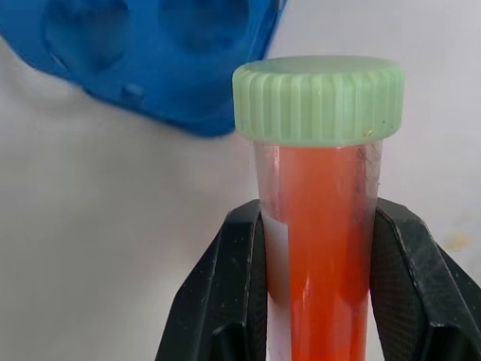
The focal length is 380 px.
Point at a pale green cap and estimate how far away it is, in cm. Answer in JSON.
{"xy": [303, 100], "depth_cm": 6.3}
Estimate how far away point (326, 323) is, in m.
0.081
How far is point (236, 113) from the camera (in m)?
0.072
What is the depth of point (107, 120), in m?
0.155
